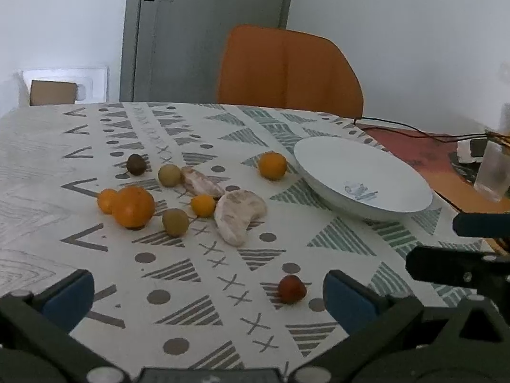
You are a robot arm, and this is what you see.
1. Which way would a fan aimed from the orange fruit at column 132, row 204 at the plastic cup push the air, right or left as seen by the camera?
right
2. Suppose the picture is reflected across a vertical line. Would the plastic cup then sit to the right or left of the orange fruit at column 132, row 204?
left
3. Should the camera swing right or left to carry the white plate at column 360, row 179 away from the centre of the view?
left
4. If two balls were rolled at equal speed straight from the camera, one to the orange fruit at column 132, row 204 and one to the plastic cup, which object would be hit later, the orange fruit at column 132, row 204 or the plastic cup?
the plastic cup
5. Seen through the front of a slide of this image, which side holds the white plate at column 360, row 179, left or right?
right
